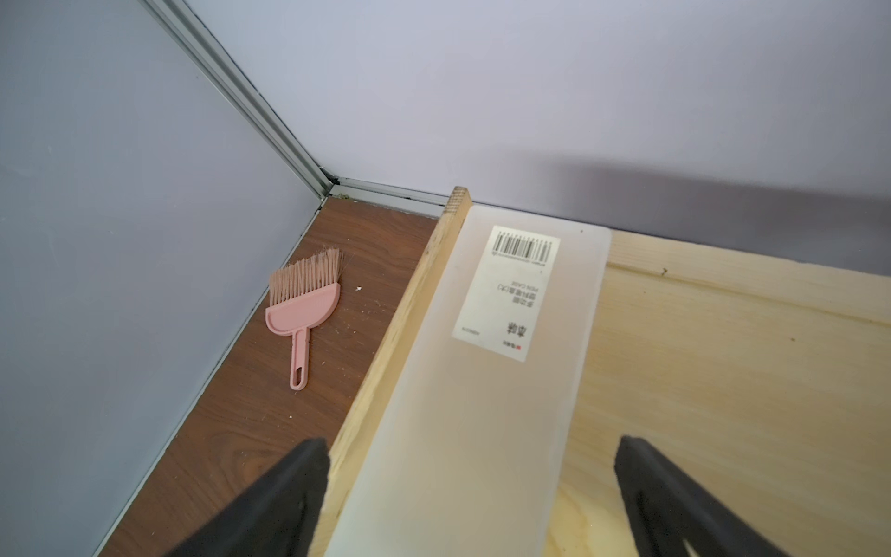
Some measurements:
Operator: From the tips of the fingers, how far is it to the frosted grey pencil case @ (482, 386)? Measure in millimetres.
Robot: roughly 53 millimetres
